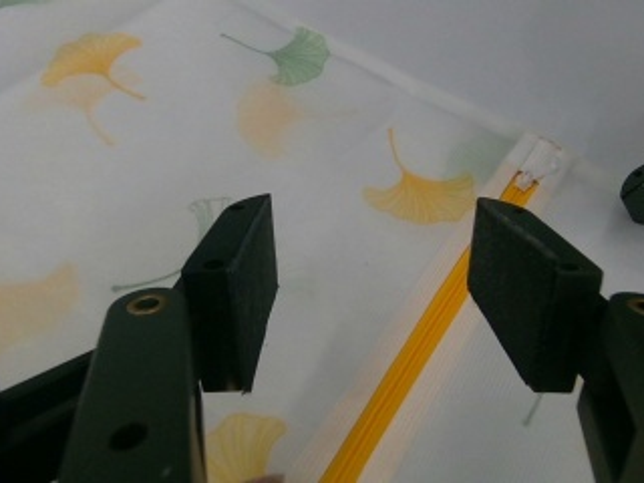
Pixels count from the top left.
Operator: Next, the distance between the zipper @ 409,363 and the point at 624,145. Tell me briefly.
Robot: Close to 17 centimeters.
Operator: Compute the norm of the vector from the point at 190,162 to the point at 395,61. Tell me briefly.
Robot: I get 13 centimeters.
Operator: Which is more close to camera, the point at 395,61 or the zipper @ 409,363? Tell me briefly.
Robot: That would be the zipper @ 409,363.
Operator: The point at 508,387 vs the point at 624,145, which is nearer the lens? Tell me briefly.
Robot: The point at 508,387, I think.
